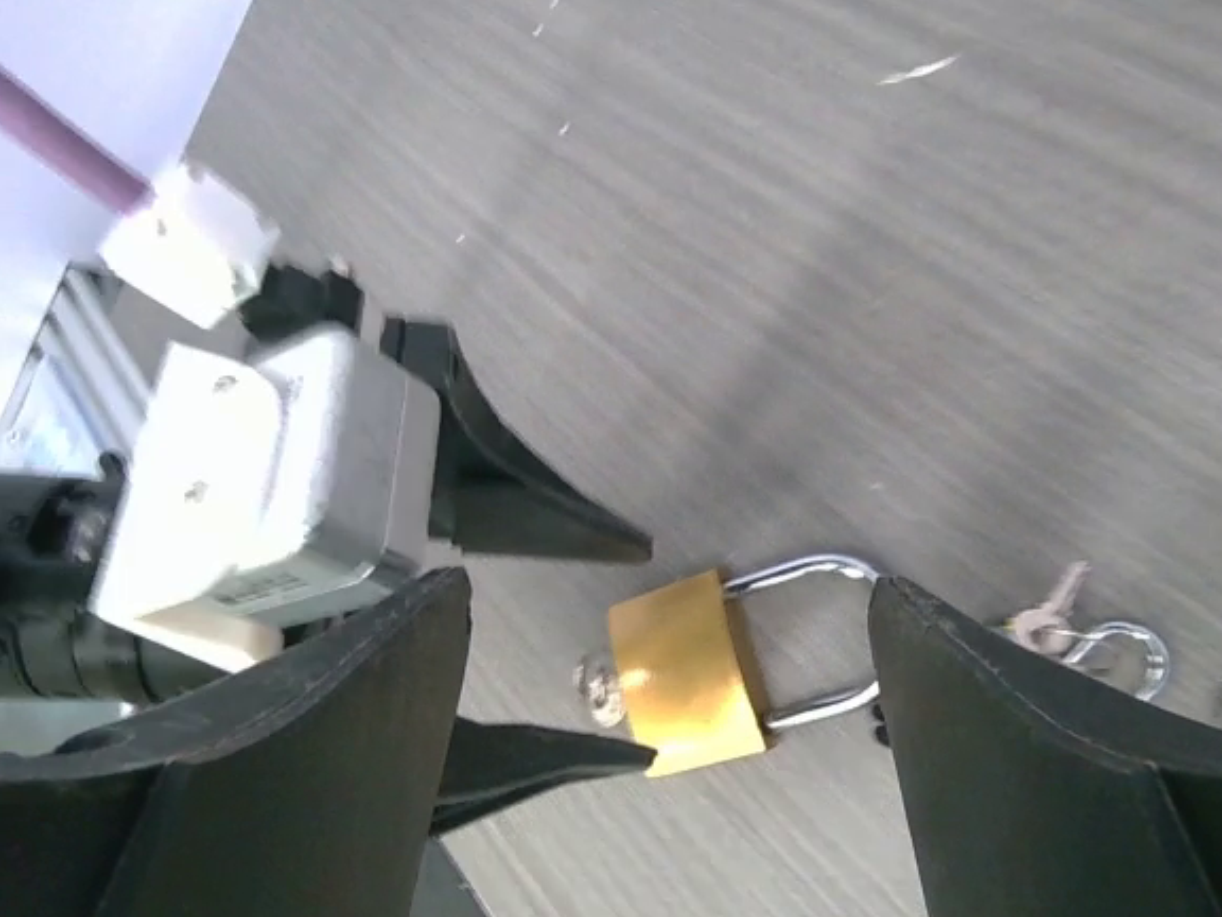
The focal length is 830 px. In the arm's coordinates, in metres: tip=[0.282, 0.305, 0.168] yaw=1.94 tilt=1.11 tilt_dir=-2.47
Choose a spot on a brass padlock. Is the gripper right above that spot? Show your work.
Brass padlock: at (679, 673)
Where the gripper would land: (901, 610)
Gap right in the picture ≈ -0.076 m
Gap up in the picture ≈ -0.023 m
Picture right, in the arm's axes = (cos(yaw), sin(yaw)) = (cos(1.94), sin(1.94)) = (-0.361, 0.933)
Picture up, in the arm's axes = (-sin(yaw), cos(yaw)) = (-0.933, -0.361)
Move = gap right × picture right + gap up × picture up = -0.076 × (-0.361, 0.933) + (-0.023) × (-0.933, -0.361) = (0.049, -0.063) m
New position = tip + move = (0.282, 0.305) + (0.049, -0.063) = (0.331, 0.242) m
Distance to move = √(0.049² + (-0.063)²) = 0.080 m
Lined up (within 0.02 m)? 0.080 ≥ 0.02, so no
